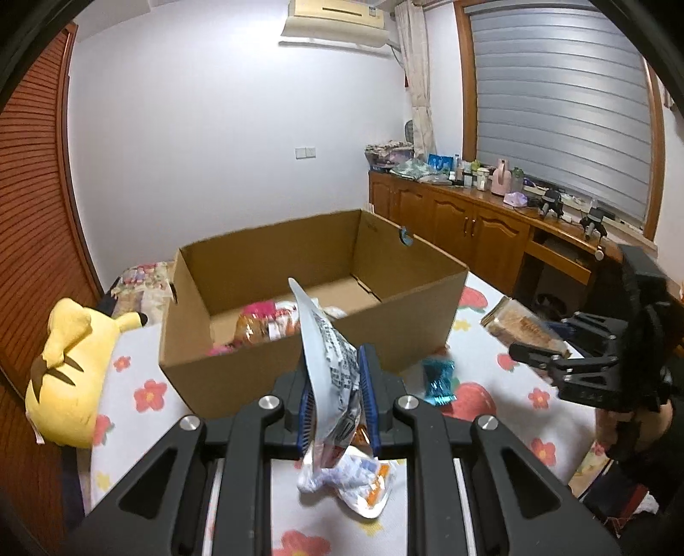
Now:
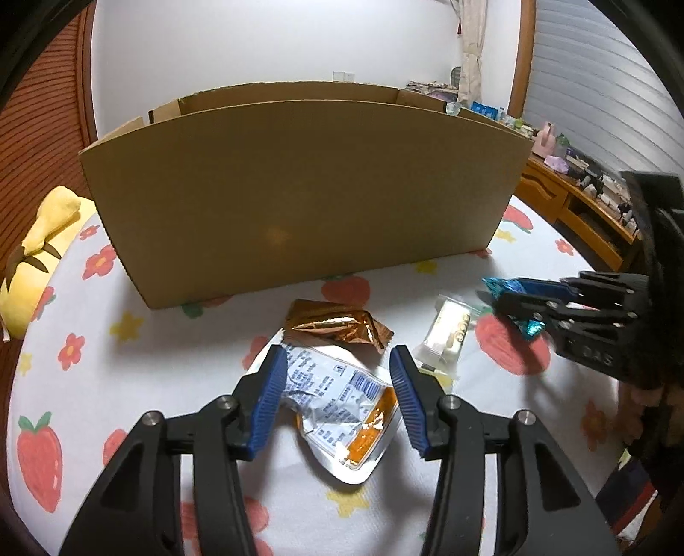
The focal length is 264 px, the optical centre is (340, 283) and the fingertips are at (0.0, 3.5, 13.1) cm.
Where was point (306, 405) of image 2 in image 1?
[339, 483]
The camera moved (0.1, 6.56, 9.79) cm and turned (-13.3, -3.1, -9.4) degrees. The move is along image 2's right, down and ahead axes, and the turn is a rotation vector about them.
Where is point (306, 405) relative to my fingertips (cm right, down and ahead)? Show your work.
In image 1: (339, 483)
Lens distortion: too large to triangulate
Estimated depth ~ 11.1 cm
Right of the camera ~ -1.6 cm
Down from the camera ~ 5.6 cm
From the fingertips = (right, down, depth) - fingertips = (-1.6, 5.6, 11.1) - (0.0, 3.5, 13.1) = (-1.6, 2.1, -2.0) cm
Between the fingers? maybe
